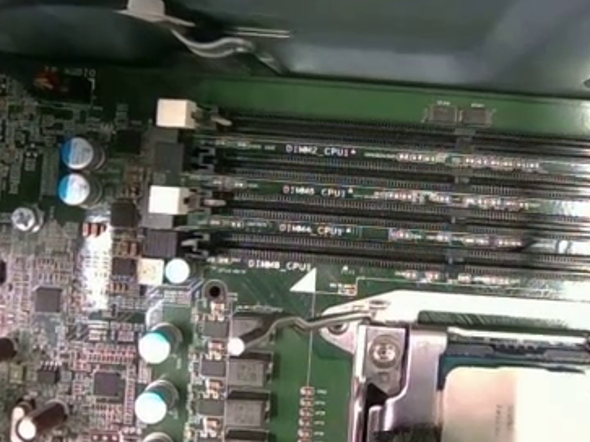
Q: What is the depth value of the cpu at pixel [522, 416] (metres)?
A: about 0.157 m
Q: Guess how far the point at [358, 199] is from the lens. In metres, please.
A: about 0.166 m
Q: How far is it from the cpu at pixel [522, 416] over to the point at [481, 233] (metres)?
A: about 0.047 m
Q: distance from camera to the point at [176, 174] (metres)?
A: about 0.156 m
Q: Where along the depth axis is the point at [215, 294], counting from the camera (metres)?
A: about 0.172 m
